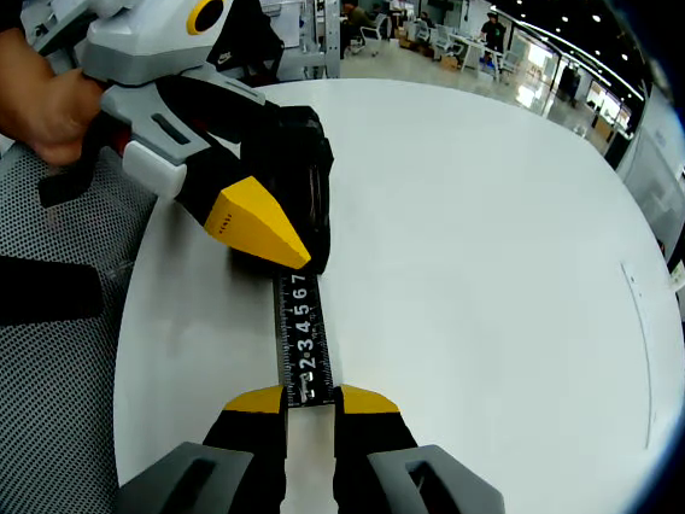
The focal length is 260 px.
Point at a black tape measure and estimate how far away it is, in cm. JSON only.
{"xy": [304, 360], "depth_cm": 11.4}
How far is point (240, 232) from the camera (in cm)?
11.6
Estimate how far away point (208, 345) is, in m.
0.14
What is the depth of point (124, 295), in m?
0.18
